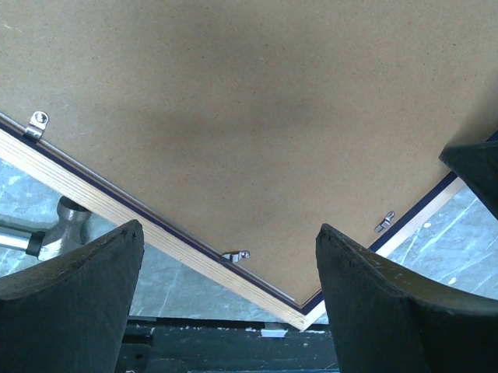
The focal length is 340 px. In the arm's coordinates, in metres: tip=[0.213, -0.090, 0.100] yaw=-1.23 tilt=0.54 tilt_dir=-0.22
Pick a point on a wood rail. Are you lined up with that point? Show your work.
Wood rail: at (109, 203)
Where the gripper would land: (196, 163)
Offset right in the picture: about -0.058 m
Offset up in the picture: about -0.019 m
Picture right, in the arm's axes = (cos(yaw), sin(yaw)) = (cos(-1.23), sin(-1.23)) = (0.334, -0.942)
Picture up, in the arm's axes = (-sin(yaw), cos(yaw)) = (0.942, 0.334)
Move = offset right * picture right + offset up * picture up = -0.058 * (0.334, -0.942) + (-0.019) * (0.942, 0.334) = (-0.037, 0.048) m
New position = tip + move = (0.213, -0.090) + (-0.037, 0.048) = (0.176, -0.042) m
Length of the move = sqrt((-0.037)^2 + 0.048^2) = 0.061 m
Lined up (within 0.02 m)? 0.061 >= 0.02, so no
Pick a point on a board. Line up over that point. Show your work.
Board: at (241, 102)
Where the gripper would land: (196, 163)
Offset right in the picture: about 0.030 m
Offset up in the picture: about 0.039 m
Picture right, in the arm's axes = (cos(yaw), sin(yaw)) = (cos(-1.23), sin(-1.23)) = (0.334, -0.942)
Picture up, in the arm's axes = (-sin(yaw), cos(yaw)) = (0.942, 0.334)
Move = offset right * picture right + offset up * picture up = 0.030 * (0.334, -0.942) + 0.039 * (0.942, 0.334) = (0.047, -0.015) m
New position = tip + move = (0.213, -0.090) + (0.047, -0.015) = (0.260, -0.105) m
Length of the move = sqrt(0.047^2 + (-0.015)^2) = 0.049 m
Lined up before moving (within 0.02 m)? 0.049 >= 0.02, so no
